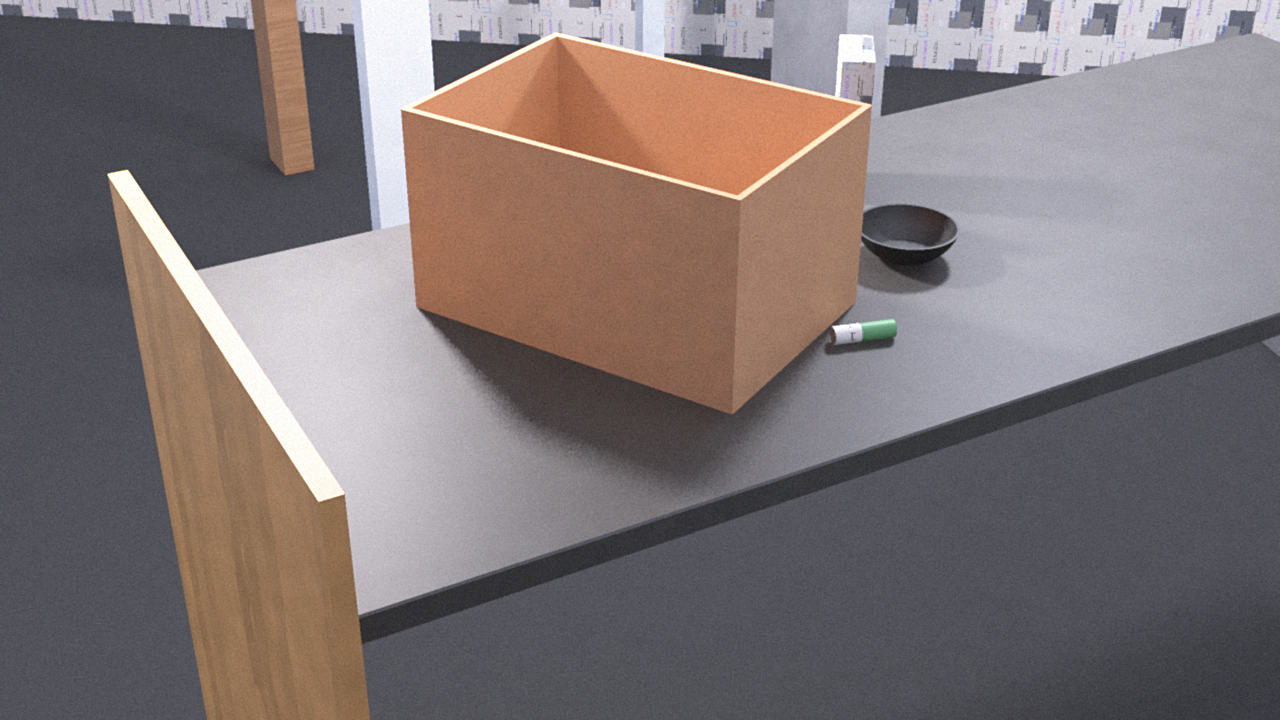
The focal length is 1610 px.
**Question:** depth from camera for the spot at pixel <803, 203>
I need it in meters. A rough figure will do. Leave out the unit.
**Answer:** 1.5

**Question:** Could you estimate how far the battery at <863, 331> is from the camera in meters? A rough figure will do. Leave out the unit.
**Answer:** 1.6

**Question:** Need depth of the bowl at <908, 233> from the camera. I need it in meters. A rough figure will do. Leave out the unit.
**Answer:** 1.8

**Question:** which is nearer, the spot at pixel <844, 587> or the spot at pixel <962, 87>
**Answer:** spot at pixel <844, 587>

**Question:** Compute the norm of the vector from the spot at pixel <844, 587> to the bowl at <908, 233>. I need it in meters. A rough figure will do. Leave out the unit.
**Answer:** 1.0

